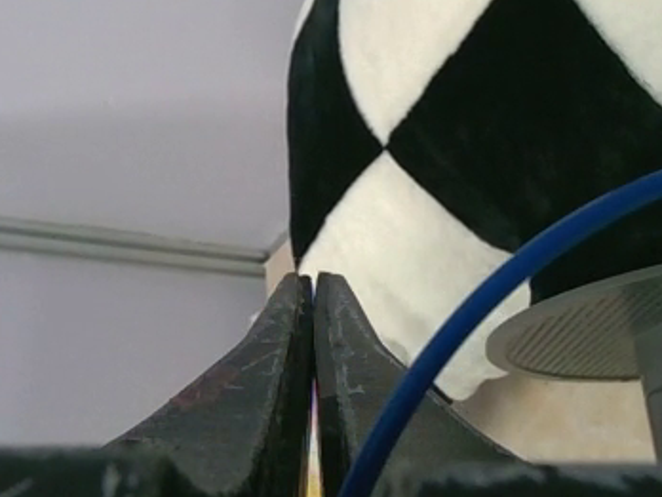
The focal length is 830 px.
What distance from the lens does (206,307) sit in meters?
1.066

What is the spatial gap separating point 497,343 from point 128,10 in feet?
1.639

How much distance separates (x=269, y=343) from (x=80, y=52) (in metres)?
0.691

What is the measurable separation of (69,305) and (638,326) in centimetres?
79.4

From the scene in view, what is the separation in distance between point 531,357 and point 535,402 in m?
0.237

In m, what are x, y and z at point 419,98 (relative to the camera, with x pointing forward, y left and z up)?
(0.395, -0.043, 0.073)

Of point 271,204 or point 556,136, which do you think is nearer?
point 556,136

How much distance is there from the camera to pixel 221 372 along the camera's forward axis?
9.9 cm

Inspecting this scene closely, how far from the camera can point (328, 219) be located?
497 mm

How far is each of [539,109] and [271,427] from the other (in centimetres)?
29.2

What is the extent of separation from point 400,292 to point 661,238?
16.7 centimetres

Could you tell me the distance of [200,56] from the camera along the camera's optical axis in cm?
75.6

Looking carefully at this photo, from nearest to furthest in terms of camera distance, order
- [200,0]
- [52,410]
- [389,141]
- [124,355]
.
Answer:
[389,141]
[200,0]
[52,410]
[124,355]

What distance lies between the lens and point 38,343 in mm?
952

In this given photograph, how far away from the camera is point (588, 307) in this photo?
0.951ft

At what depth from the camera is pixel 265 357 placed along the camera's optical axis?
4.04 inches

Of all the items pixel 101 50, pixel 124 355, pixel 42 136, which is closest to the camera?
pixel 101 50

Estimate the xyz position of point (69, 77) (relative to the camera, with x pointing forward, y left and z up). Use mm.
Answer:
(766, 247, 162)

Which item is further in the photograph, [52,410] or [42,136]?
[52,410]

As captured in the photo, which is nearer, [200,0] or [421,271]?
[421,271]

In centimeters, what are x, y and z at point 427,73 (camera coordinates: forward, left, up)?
(38.6, -4.6, 8.4)

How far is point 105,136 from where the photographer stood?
0.851 metres

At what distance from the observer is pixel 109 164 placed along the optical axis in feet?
2.948
